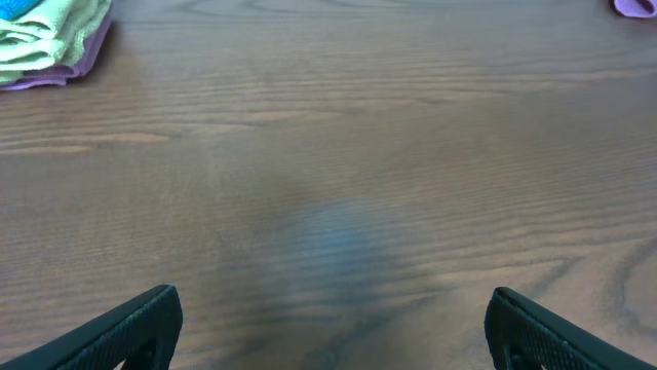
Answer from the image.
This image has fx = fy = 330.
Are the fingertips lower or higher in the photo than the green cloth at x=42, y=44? lower
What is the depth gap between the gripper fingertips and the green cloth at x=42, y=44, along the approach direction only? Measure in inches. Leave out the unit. 9.3
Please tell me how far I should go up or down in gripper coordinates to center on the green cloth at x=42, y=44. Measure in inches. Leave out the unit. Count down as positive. -2.2
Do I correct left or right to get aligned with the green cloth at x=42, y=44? left
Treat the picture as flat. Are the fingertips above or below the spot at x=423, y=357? above
